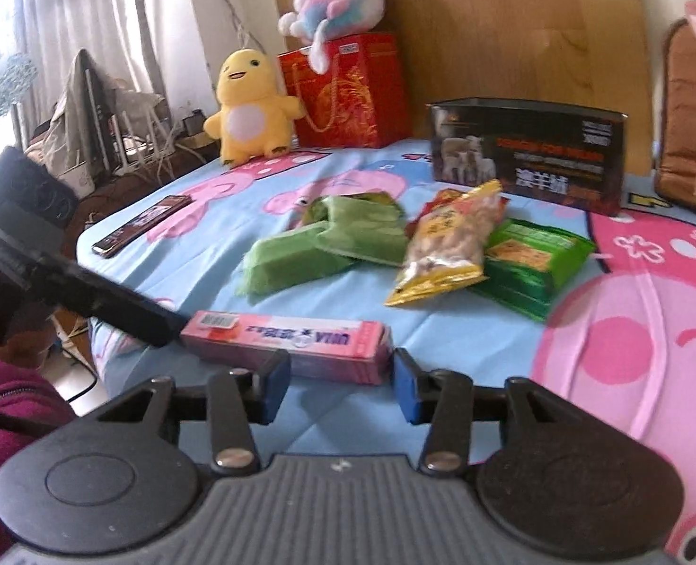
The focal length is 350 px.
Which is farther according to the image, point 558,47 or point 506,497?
point 558,47

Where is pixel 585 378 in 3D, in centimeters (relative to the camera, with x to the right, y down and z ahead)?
(10.6, 4.3, 12.7)

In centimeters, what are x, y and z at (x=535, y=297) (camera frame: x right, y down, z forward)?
(9.6, 0.8, 16.2)

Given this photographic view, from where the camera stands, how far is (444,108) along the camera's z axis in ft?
0.99

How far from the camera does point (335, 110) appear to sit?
53.9cm

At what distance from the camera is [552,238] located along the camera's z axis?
18.7 centimetres

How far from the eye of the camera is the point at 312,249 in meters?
0.23

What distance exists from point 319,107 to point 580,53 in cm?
43.1

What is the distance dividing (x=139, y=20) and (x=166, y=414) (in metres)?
1.26

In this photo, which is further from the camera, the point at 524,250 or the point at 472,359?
the point at 524,250

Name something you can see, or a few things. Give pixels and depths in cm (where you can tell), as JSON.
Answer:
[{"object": "pig-print bed sheet", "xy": [215, 254], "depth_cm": 29.7}, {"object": "peanut bag", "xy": [447, 249], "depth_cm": 18.5}, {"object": "pink snack box", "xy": [291, 344]}]

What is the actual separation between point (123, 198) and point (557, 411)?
2.953ft

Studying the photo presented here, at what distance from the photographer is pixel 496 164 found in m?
0.29

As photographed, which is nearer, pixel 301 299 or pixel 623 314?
pixel 623 314

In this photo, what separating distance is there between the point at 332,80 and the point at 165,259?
38.8 centimetres

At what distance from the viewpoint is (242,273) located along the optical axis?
0.853 ft

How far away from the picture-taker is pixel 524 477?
4.9 centimetres

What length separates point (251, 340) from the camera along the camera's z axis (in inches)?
6.68
